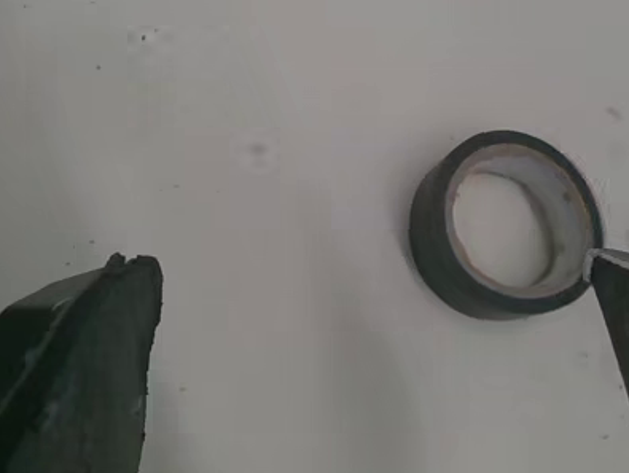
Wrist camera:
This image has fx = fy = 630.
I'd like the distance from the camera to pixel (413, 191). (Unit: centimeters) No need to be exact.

18 centimeters

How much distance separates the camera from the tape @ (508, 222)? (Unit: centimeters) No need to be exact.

18 centimeters

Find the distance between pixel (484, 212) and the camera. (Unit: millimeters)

182 millimeters

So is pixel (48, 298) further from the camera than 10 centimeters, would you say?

Nope

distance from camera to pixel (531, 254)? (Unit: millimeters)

179 millimeters

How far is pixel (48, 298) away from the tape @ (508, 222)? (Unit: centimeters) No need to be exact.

14 centimeters

